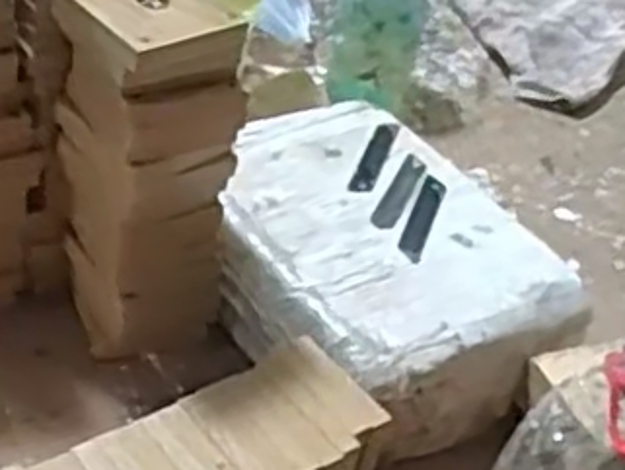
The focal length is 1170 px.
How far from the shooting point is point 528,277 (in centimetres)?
81.7

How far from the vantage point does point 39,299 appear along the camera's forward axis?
83.5 centimetres

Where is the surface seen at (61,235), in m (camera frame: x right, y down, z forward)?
(-0.178, 0.000, 0.818)

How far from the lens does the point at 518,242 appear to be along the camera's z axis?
2.766ft

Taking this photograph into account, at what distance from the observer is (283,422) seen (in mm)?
692

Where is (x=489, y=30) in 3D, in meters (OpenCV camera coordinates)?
(0.180, -0.209, 1.214)

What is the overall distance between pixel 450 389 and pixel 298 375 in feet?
0.353

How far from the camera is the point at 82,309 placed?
813mm

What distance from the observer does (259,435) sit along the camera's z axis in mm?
681

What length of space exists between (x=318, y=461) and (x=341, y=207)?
220mm

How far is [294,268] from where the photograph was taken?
779mm

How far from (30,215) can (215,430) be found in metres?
0.227

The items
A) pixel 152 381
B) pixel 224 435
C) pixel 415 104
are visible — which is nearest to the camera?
pixel 224 435

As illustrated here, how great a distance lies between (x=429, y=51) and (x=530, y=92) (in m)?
0.123

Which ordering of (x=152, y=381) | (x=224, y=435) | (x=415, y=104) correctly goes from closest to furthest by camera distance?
(x=224, y=435), (x=152, y=381), (x=415, y=104)

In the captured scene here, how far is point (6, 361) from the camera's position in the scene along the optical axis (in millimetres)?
792

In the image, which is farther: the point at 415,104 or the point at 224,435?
the point at 415,104

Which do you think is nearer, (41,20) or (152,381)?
(41,20)

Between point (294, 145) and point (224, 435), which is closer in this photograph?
point (224, 435)

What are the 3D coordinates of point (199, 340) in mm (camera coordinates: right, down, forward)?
(-82, 76, 850)

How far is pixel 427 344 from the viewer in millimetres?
749

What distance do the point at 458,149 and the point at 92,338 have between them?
1.393ft

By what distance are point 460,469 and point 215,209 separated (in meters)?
0.243
